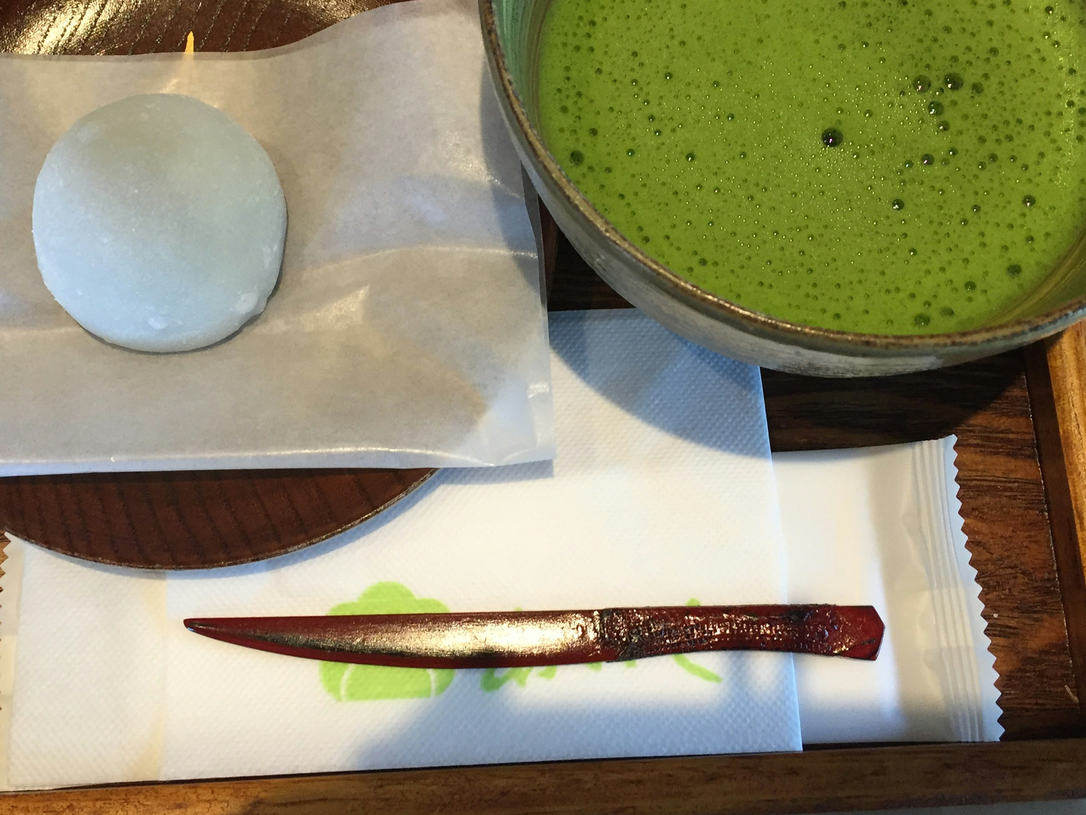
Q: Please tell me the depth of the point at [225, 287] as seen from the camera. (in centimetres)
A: The point at [225, 287] sits about 20 cm away.
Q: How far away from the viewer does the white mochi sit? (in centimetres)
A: 20 cm from the camera.
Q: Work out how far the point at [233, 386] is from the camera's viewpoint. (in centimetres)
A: Roughly 20 cm from the viewpoint.
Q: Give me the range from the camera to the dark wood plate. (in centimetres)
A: 22 cm or so.
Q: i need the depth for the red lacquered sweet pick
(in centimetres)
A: The red lacquered sweet pick sits about 20 cm away.
